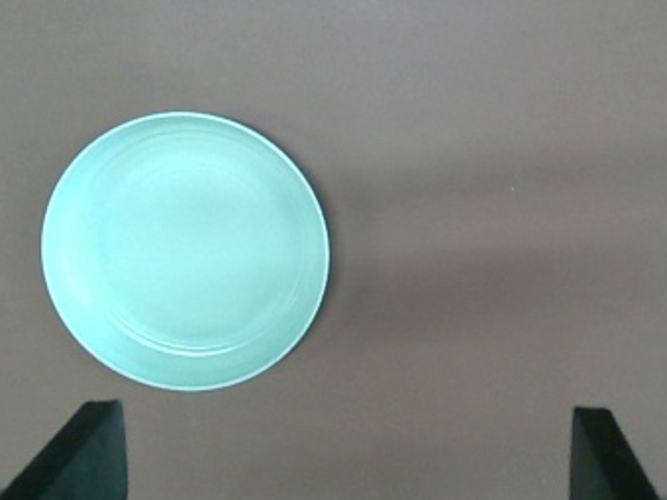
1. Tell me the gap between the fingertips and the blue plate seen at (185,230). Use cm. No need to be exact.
41
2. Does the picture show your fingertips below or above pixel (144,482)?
above
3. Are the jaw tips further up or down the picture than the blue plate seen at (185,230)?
down
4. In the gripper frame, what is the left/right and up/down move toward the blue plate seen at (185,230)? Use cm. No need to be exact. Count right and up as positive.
-14, -4
